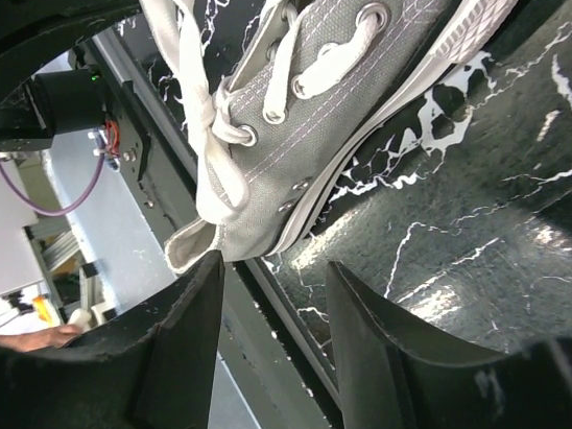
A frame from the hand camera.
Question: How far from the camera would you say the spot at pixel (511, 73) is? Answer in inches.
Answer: 5.6 inches

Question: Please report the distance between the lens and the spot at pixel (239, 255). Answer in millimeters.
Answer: 216 millimeters

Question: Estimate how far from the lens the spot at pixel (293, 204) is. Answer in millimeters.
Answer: 189 millimeters

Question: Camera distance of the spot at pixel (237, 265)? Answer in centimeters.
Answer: 34.3 centimeters

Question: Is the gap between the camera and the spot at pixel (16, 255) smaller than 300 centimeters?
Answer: yes

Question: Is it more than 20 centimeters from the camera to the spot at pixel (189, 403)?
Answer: no

